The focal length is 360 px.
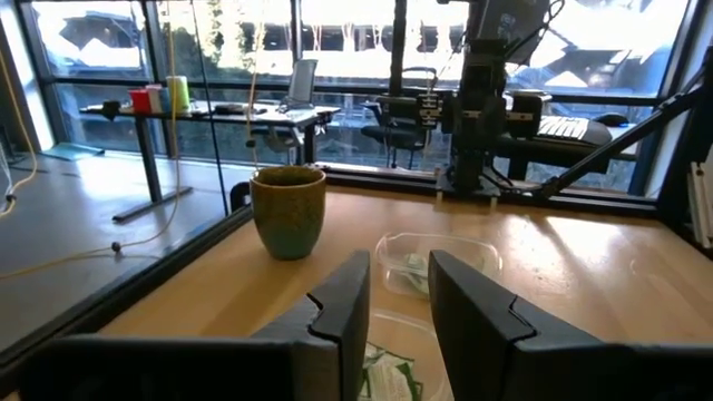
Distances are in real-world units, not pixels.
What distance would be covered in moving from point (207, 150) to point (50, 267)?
1939mm

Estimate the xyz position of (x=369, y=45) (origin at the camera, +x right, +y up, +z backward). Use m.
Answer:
(0.084, 1.387, -3.128)

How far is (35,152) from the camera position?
4.117m

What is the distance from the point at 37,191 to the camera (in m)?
3.183

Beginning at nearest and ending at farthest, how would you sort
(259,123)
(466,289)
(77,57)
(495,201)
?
(466,289) → (495,201) → (259,123) → (77,57)

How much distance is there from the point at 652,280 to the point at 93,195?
3803 millimetres

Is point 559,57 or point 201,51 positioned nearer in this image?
point 559,57

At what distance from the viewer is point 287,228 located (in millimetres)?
466

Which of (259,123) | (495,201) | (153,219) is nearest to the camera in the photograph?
(495,201)

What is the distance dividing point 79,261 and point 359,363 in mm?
2642

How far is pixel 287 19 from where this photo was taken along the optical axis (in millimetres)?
3208

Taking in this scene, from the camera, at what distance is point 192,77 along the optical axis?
11.742ft

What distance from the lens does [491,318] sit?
0.065m

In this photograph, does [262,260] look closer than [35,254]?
Yes

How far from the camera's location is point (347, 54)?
3197 millimetres

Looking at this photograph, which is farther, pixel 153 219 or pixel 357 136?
pixel 357 136

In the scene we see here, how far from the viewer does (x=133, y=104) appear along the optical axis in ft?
7.388

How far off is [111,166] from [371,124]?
9.558 feet

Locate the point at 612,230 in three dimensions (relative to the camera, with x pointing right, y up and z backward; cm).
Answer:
(43.6, -4.4, -61.7)

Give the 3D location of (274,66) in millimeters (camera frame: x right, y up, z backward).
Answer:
(-799, 1298, -3376)

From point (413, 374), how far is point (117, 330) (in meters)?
0.294

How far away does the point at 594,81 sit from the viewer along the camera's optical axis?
2.790 m

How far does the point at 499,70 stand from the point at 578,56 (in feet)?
9.209
